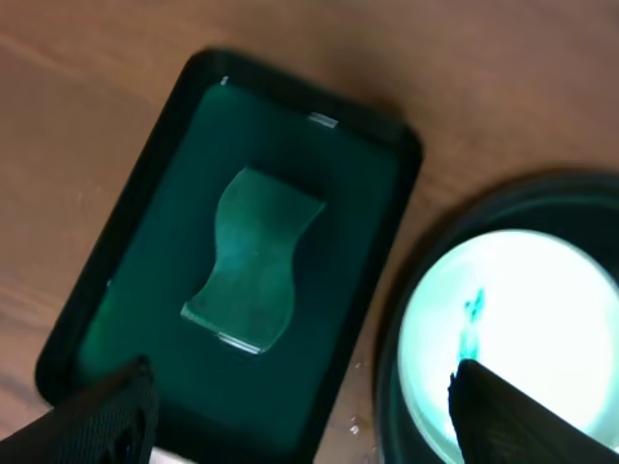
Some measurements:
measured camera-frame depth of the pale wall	not in the image
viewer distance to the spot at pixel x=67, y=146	331 mm
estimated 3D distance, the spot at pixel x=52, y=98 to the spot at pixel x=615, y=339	492 mm
